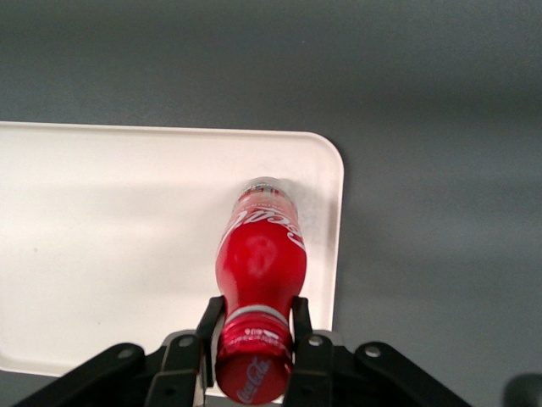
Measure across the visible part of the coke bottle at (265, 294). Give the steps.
Actual size ≈ 3.6 cm
Opposite edges: (218, 287), (292, 299)
Size in the image = √((292 − 218)² + (299 − 287)²) = 75 px
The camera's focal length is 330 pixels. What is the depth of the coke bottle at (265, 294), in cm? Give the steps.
Depth = focal length × actual size ÷ size in the image = 330 × 3.6 ÷ 75 = 15.8 cm
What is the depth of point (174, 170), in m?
0.309
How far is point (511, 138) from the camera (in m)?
0.281
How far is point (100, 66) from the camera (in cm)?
30.1
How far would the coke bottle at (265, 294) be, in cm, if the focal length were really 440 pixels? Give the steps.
Depth = focal length × actual size ÷ size in the image = 440 × 3.6 ÷ 75 = 21.1 cm
